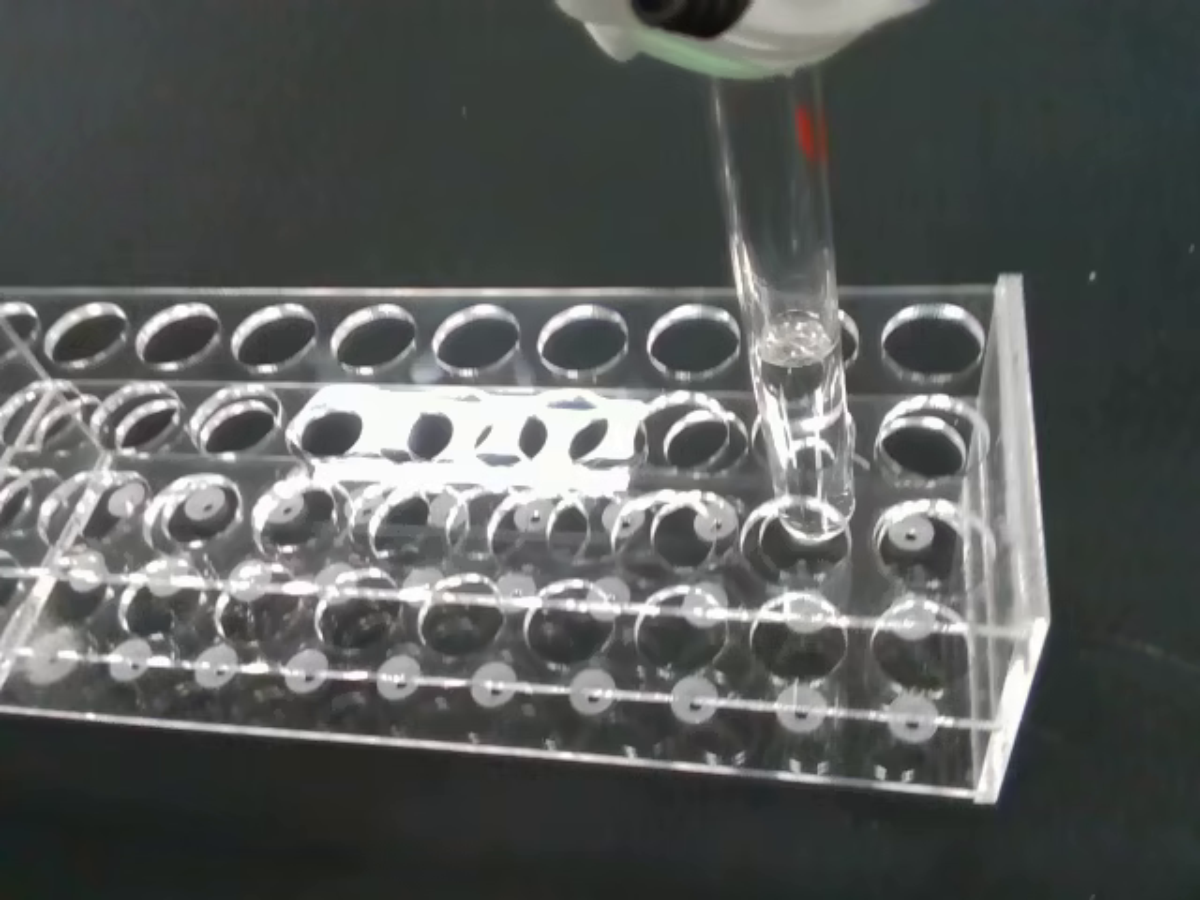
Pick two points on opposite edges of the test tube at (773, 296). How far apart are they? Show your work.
True size ≈ 1.8 cm
Edge pixels: (739, 300), (836, 291)
Size in pixels = sqrt((836 - 739)^2 + (300 - 291)^2) = 97 px
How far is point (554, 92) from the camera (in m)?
0.416
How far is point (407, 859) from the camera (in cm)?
24.9
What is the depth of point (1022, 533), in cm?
19.7
